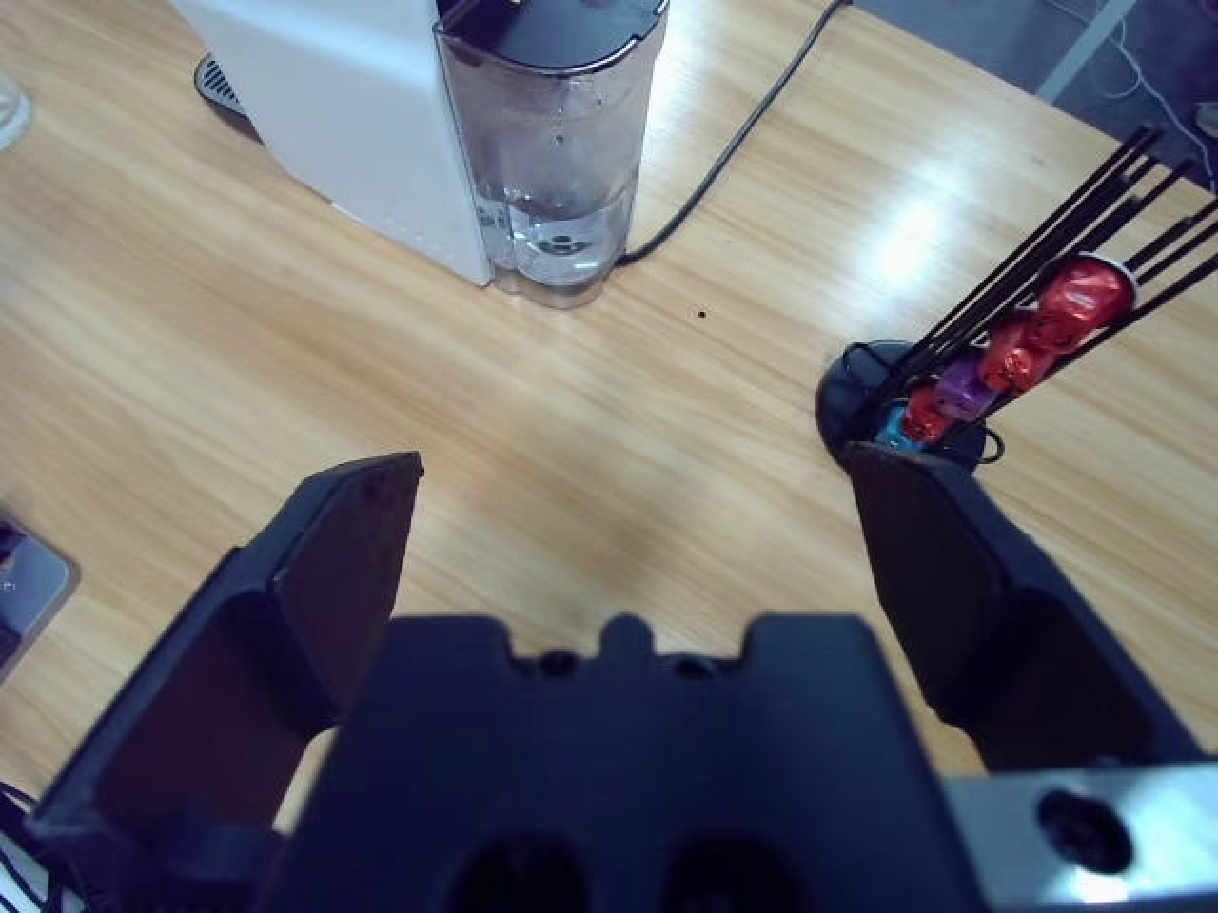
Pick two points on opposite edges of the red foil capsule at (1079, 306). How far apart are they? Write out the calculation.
Actual size ≈ 2.6 cm
Edges: (1056, 274), (1095, 328)
Size in the image = sqrt((1095 - 1056)^2 + (328 - 274)^2) = 67 px
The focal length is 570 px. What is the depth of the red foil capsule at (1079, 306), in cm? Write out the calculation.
Depth = focal length * actual size / size in the image = 570 * 2.6 / 67 = 22.1 cm
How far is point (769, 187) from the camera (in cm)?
42.5
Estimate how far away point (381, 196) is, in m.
0.347
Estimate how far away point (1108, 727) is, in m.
0.060
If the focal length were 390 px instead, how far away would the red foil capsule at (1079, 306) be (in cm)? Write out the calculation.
Depth = focal length * actual size / size in the image = 390 * 2.6 / 67 = 15.1 cm
